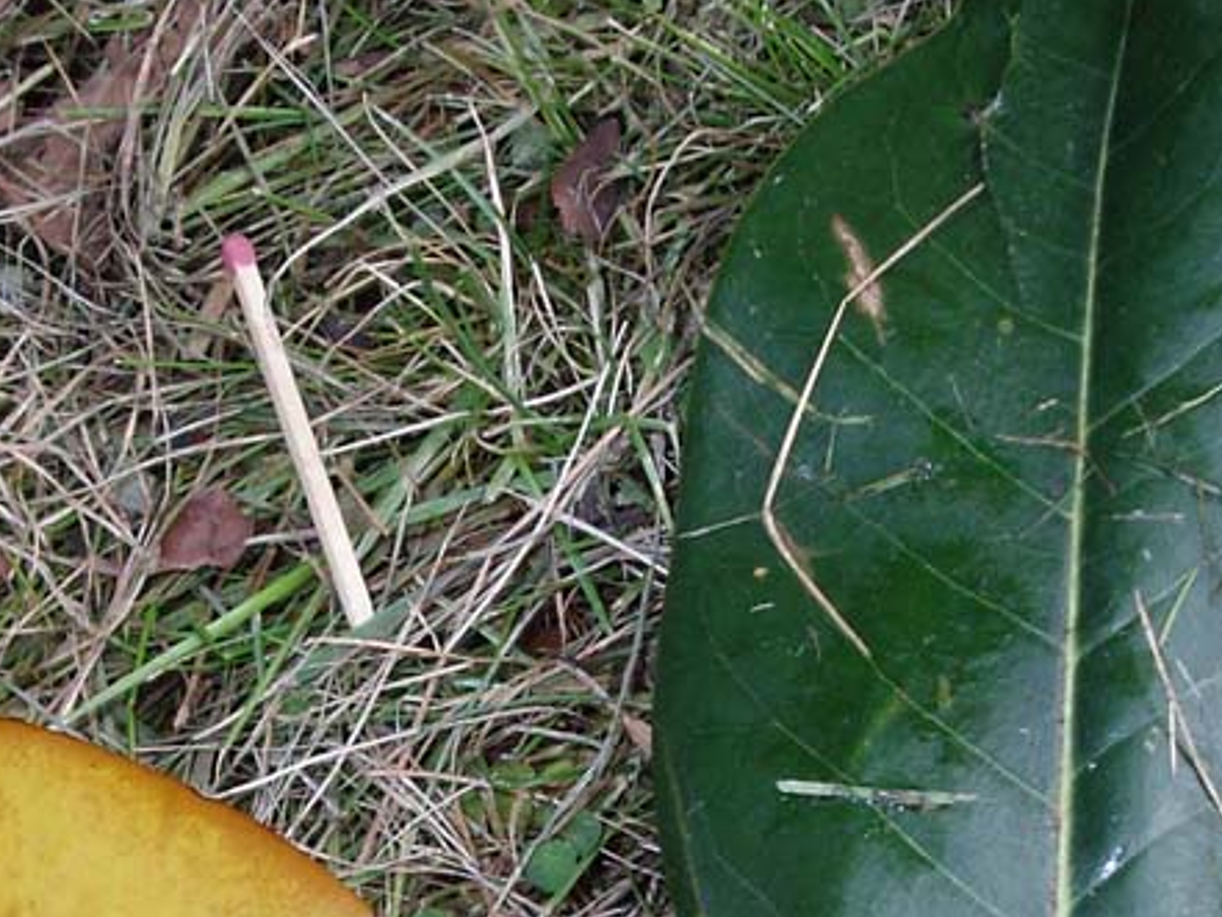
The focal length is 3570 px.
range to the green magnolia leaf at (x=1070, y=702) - 37cm.
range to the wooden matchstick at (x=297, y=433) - 40cm.
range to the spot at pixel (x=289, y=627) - 41cm.
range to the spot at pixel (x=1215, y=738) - 37cm.
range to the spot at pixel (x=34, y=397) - 41cm.
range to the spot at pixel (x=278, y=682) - 40cm.
